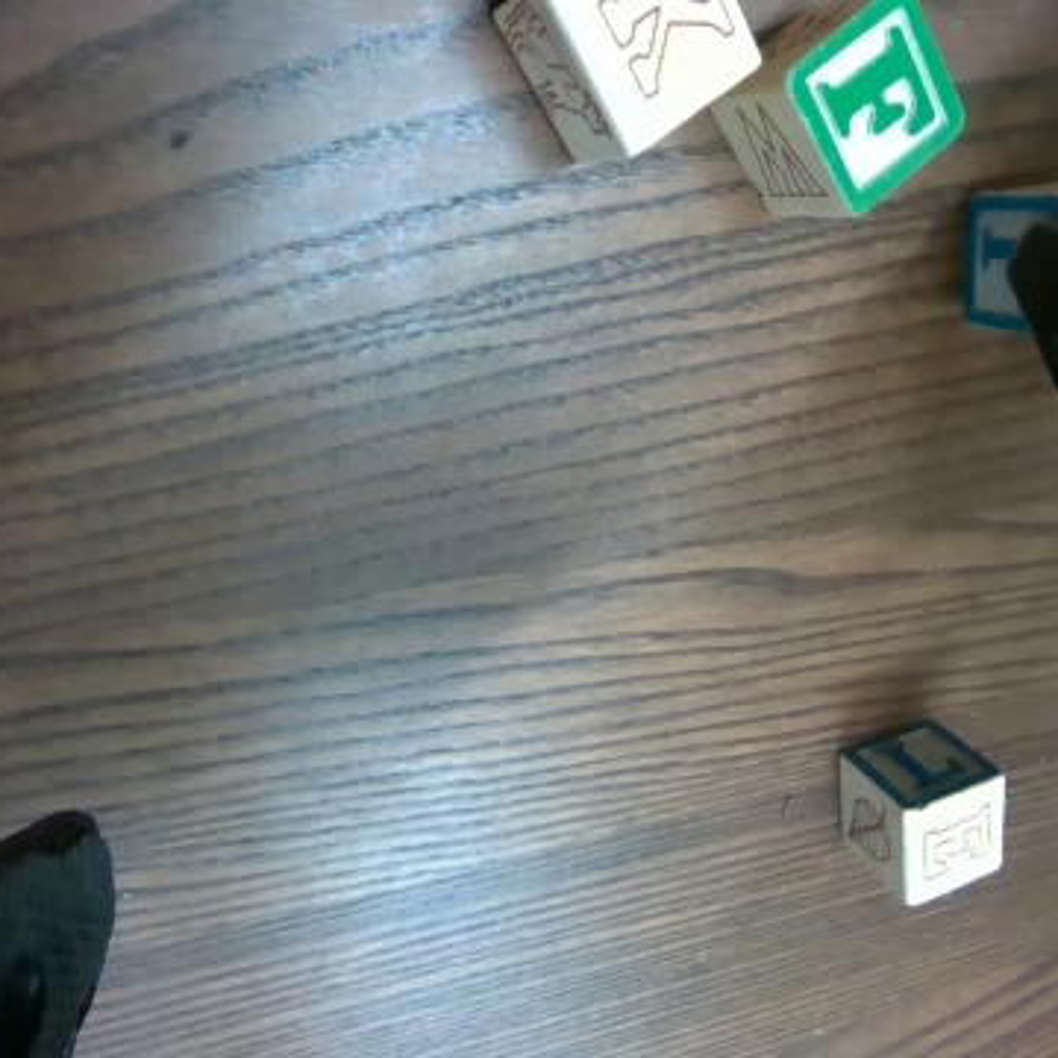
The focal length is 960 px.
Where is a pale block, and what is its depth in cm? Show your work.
Pixel: (924, 792)
Edges: (844, 841), (1005, 783)
Span in the image = √((1005 - 844)² + (841 - 783)²) = 171 px
Real span ≈ 4.5 cm
Depth = focal length · real span / span in the image = 960 · 4.5 / 171 = 25.3 cm
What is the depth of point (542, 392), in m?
0.20
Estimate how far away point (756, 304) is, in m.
0.21
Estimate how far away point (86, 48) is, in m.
0.15
